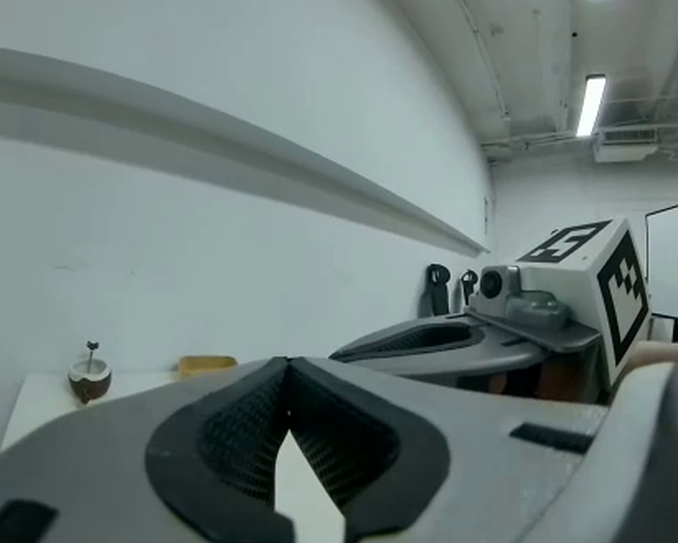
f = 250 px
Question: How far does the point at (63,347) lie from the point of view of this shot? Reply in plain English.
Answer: Seen from the camera, the point at (63,347) lies at a depth of 39 centimetres.

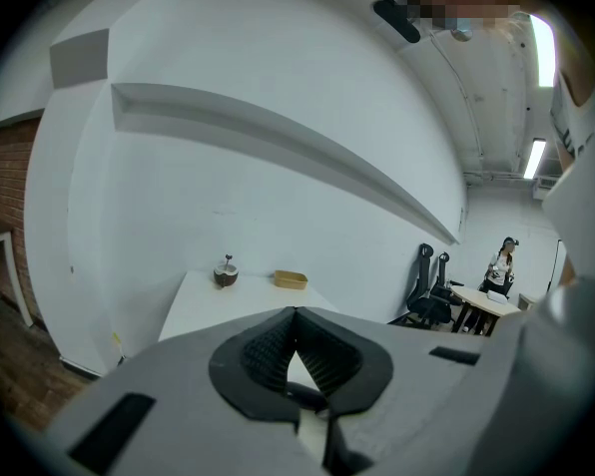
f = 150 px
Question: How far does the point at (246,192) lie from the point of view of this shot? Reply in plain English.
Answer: Seen from the camera, the point at (246,192) lies at a depth of 67 centimetres.

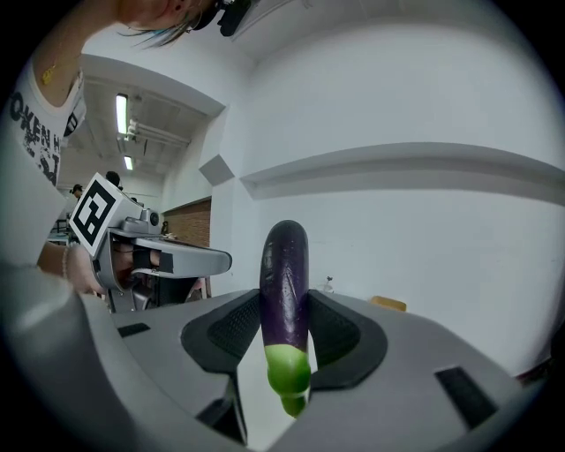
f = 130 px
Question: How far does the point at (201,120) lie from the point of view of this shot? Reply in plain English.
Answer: Seen from the camera, the point at (201,120) lies at a depth of 210 centimetres.

